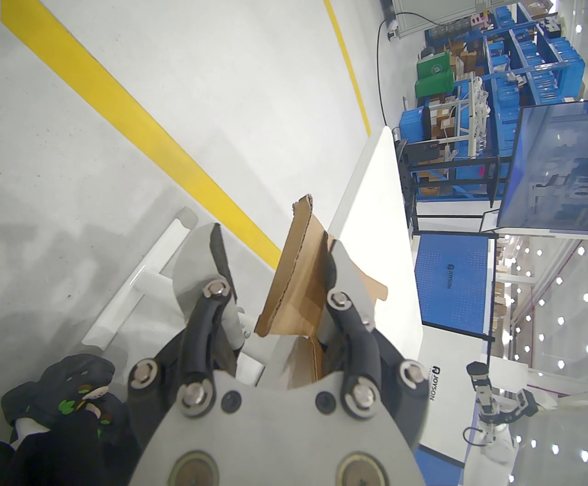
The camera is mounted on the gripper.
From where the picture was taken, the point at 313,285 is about 5.1 inches away.
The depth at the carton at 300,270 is 4.8 inches.
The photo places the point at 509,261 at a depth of 131.5 inches.
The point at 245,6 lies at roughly 31.7 inches from the camera.
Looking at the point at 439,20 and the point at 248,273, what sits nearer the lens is the point at 248,273.
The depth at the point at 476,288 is 114.2 inches.
